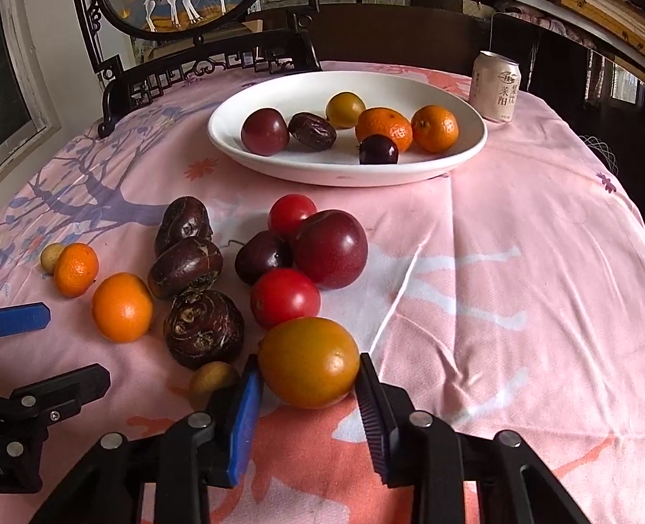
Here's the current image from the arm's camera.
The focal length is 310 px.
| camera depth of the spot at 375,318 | 145 millimeters |
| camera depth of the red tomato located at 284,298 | 127 millimeters |
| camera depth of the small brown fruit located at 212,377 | 108 millimeters |
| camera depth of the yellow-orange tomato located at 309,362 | 98 millimeters |
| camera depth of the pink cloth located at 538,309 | 140 millimeters |
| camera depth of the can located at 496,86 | 288 millimeters |
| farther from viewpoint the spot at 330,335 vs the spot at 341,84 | the spot at 341,84 |
